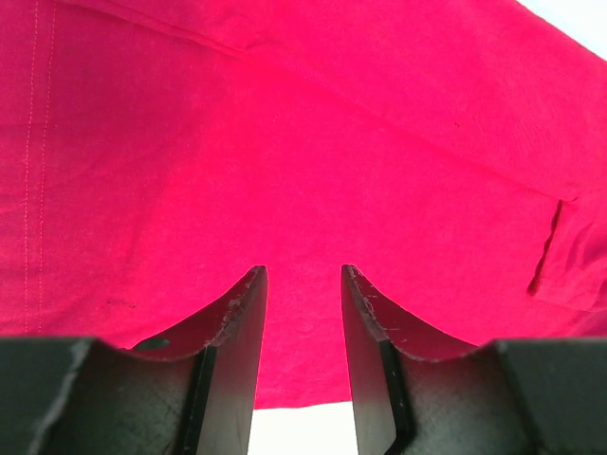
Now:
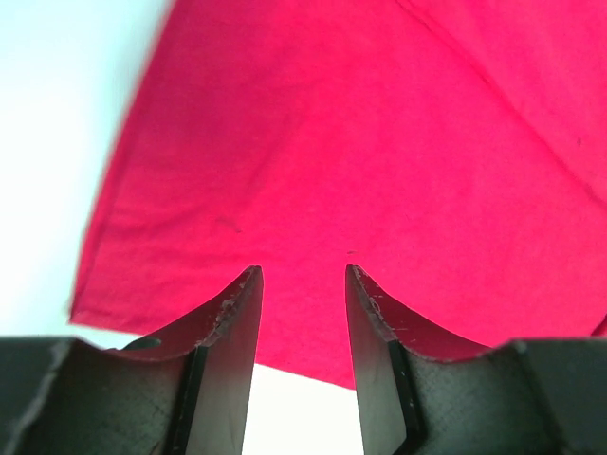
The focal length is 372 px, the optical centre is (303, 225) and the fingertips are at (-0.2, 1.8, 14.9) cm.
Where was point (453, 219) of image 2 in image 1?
[351, 232]
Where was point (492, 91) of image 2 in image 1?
[350, 107]
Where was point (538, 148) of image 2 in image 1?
[414, 142]
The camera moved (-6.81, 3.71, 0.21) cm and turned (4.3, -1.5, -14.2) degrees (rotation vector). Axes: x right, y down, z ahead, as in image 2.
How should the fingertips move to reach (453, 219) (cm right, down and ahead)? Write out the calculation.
Same point in image 1: (351, 232)
Lens distortion: small
With the camera's turn undone = (351, 232) rotated by (-4.3, 1.5, 14.2) degrees = (354, 273)
Parallax in x = 354 - 453 = -99 px
Pixels from centre = 354 - 303 = 51 px
Depth = (focal length * move right - pixels from centre * move ahead) / parallax = (372 * (-6.81) - 51 * 0.21) / (-99) = (-2533.32 - 10.71) / (-99) = -2544.03 / (-99) = 25.7 cm
Right of the camera = (x - centre x) * depth / focal length = (453 - 303) * 25.7 / 372 = 10.4 cm
Down from the camera = (y - centre y) * depth / focal length = (219 - 225) * 25.7 / 372 = -0.4 cm
From the fingertips = (right, down, depth) - fingertips = (10.4, -0.4, 25.7) - (-0.2, 1.8, 14.9) = (10.6, -2.2, 10.8) cm
Would closing now pinch that exact spot? no
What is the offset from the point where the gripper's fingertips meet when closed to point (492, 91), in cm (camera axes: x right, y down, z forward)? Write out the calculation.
Same point in image 1: (350, 107)
Lens distortion: small
With the camera's turn undone = (350, 107) rotated by (-4.3, 1.5, 14.2) degrees = (383, 152)
Parallax in x = 383 - 492 = -109 px
Pixels from centre = 383 - 303 = 80 px
Depth = (focal length * move right - pixels from centre * move ahead) / parallax = (372 * (-6.81) - 80 * 0.21) / (-109) = (-2533.32 - 16.8) / (-109) = -2550.12 / (-109) = 23.4 cm
Right of the camera ~ 12.1 cm
Down from the camera ~ -8.5 cm
From the fingertips = (right, down, depth) - fingertips = (12.1, -8.5, 23.4) - (-0.2, 1.8, 14.9) = (12.3, -10.3, 8.5) cm
Would closing now pinch that exact spot? no
